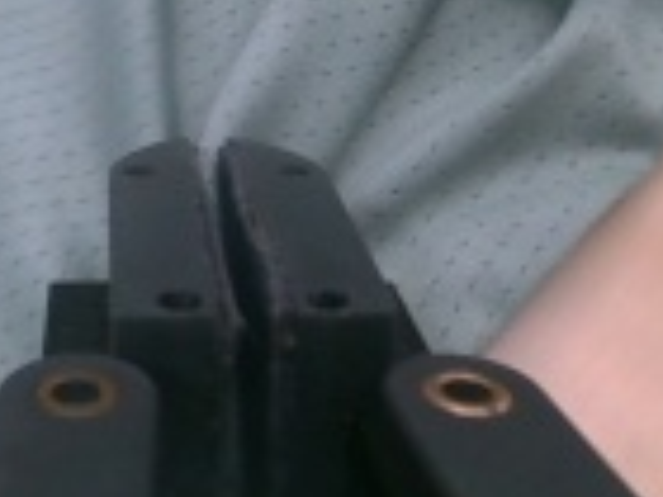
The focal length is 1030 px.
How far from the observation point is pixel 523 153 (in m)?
0.16

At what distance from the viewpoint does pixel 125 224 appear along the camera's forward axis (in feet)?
0.30

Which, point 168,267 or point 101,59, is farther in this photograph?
point 101,59

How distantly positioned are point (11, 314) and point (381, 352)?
0.189 feet

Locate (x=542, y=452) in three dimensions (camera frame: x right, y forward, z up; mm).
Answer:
(13, 70, -13)

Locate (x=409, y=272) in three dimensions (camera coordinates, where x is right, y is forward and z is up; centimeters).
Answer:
(1.0, 14.2, -0.3)

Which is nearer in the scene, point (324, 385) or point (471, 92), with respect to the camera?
point (324, 385)

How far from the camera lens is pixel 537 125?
0.510 feet

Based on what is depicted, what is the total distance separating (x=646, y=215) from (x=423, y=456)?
0.10m

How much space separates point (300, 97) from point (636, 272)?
0.05m

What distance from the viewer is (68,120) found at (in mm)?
141

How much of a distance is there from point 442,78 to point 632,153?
0.03 metres

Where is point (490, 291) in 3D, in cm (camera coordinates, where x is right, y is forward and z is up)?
(2.0, 14.1, -0.5)

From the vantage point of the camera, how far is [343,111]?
0.480 ft

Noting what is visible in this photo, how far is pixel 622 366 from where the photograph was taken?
142mm

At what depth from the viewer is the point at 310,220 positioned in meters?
0.09

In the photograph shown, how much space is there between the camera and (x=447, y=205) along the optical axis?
0.15 metres

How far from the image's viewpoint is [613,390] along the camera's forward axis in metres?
0.14

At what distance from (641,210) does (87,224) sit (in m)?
0.08
